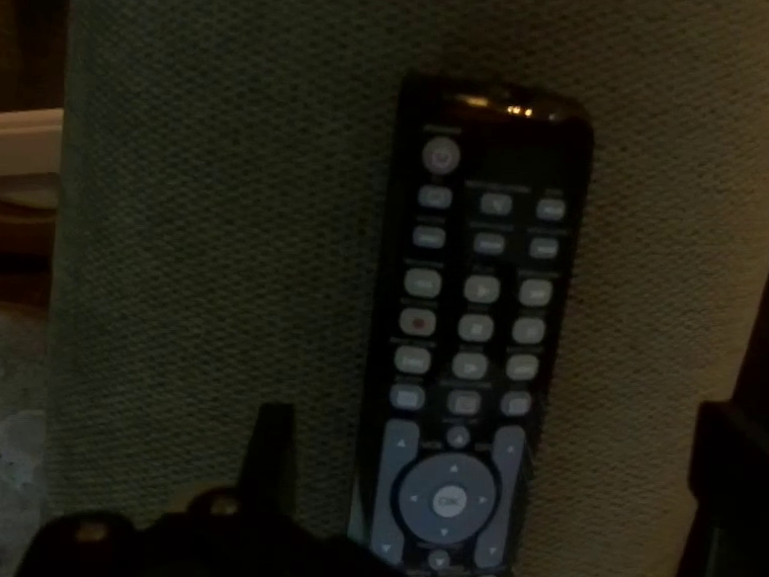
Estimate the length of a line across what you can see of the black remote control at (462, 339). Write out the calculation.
Real size: about 4.6 cm
Endpoints: (371, 328), (554, 351)
Size in the image = sqrt((554 - 371)^2 + (351 - 328)^2) = 184 px
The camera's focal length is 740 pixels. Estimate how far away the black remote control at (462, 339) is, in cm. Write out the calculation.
Depth = focal length * real size / size in the image = 740 * 4.6 / 184 = 18.5 cm
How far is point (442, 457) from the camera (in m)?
0.187
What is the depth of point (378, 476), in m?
0.189
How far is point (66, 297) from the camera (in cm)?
24.2
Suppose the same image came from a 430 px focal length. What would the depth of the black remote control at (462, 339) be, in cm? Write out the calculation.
Depth = focal length * real size / size in the image = 430 * 4.6 / 184 = 10.7 cm
